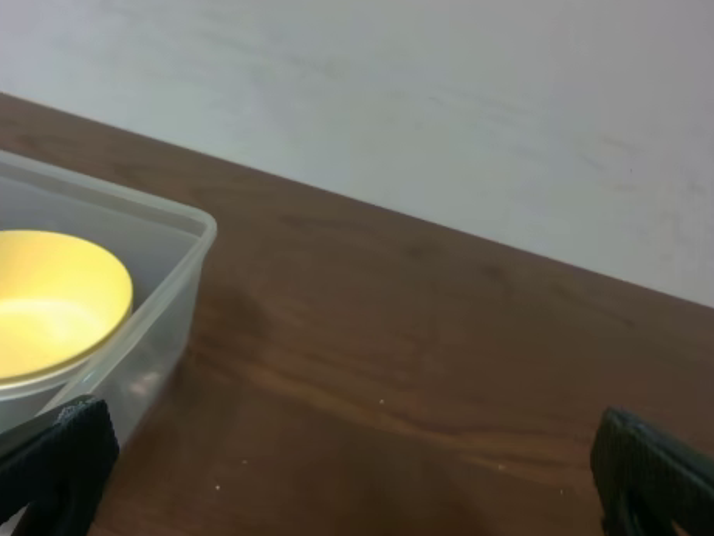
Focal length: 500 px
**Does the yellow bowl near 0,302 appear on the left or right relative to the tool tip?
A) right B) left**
B

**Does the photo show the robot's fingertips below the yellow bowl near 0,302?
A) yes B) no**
A

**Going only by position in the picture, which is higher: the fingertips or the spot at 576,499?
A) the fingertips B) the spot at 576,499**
A

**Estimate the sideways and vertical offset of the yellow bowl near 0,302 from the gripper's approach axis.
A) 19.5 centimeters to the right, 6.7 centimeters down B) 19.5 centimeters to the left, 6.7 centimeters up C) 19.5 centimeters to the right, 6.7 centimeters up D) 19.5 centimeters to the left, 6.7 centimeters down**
D

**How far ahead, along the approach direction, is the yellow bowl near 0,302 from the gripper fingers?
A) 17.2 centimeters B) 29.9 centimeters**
A

